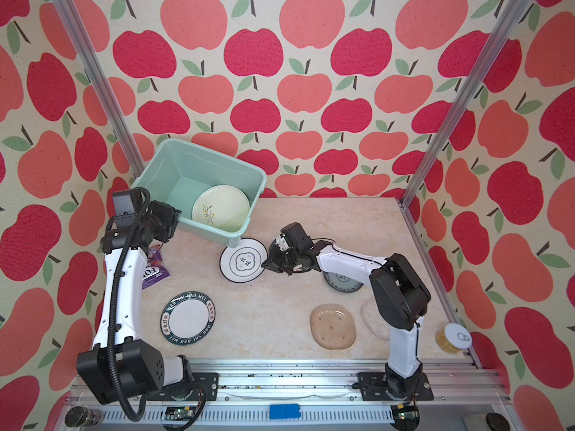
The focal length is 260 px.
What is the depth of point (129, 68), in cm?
84.2
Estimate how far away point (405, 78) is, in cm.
87.2
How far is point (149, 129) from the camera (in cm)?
100.3
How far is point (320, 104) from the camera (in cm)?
94.8
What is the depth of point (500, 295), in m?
0.76
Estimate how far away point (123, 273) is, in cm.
46.8
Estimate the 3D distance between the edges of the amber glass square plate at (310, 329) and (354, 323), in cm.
14.6
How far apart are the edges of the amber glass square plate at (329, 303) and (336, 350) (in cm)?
14.5
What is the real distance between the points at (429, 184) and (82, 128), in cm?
129.5
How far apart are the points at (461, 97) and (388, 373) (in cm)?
90.1
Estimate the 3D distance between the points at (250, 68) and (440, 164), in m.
0.80
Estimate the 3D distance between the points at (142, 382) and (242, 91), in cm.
87.0
